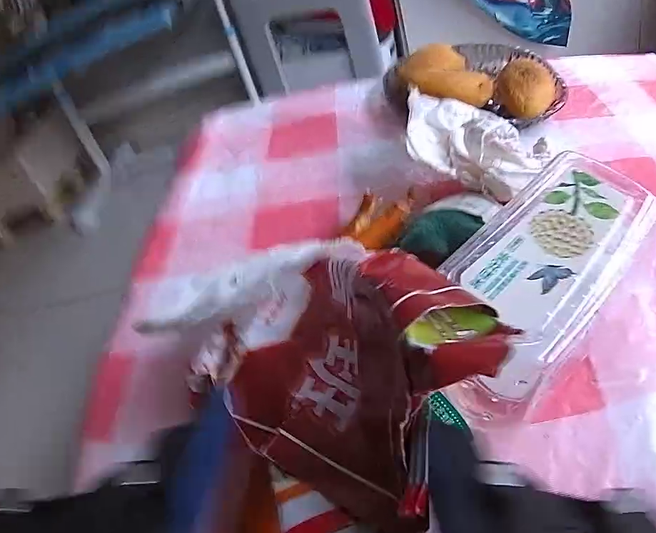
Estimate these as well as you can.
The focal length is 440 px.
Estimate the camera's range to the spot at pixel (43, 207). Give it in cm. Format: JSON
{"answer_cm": 121}
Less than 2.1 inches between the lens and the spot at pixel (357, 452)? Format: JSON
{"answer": false}
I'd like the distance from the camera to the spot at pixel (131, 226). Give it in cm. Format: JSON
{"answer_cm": 113}
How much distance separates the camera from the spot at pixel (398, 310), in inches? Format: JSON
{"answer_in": 4}
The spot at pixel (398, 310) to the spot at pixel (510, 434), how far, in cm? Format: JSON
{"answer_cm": 10}
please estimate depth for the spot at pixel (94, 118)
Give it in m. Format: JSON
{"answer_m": 1.22}
